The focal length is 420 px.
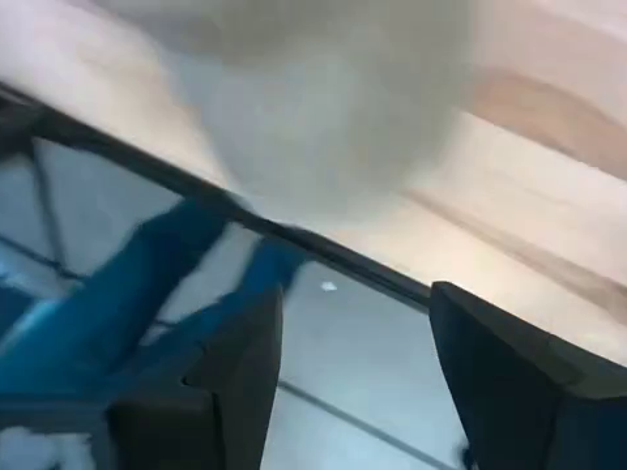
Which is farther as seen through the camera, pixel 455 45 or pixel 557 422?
pixel 455 45

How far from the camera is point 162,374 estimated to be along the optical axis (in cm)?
6.3

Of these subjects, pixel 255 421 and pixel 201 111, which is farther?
pixel 201 111

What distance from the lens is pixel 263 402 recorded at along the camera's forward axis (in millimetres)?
83

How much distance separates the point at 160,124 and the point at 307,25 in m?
0.11

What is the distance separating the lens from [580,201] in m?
0.18

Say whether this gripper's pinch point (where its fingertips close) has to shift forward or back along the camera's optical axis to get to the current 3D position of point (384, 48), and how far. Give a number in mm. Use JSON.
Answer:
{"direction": "forward", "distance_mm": 64}

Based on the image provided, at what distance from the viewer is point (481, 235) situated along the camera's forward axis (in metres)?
0.21

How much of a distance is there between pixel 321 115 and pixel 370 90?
1.06 inches

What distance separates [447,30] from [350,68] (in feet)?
0.14

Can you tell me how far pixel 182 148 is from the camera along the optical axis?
24.4 cm

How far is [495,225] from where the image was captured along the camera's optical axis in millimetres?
200

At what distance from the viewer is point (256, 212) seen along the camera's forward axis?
25.3 centimetres

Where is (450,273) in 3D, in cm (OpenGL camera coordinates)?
(7.3, -2.1, -22.6)

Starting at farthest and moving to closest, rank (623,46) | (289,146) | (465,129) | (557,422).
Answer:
(289,146)
(465,129)
(623,46)
(557,422)

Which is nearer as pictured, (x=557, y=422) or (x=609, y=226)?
(x=557, y=422)

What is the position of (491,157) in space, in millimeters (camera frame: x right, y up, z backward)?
(77, 34, -182)

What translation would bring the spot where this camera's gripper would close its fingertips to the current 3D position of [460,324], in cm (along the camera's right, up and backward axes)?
(1.7, 0.0, 2.1)

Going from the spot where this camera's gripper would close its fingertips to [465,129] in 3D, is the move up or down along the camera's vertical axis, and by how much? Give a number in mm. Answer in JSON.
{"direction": "up", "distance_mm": 64}

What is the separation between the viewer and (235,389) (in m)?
0.07

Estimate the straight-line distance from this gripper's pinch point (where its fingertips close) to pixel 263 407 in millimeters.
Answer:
38

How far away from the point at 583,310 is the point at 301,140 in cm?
16.4

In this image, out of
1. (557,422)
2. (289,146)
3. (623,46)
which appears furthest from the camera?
(289,146)

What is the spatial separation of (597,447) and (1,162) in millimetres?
299

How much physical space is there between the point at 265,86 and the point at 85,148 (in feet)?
0.46

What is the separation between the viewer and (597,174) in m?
0.17

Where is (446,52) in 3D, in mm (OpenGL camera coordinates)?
(52, 72, -165)
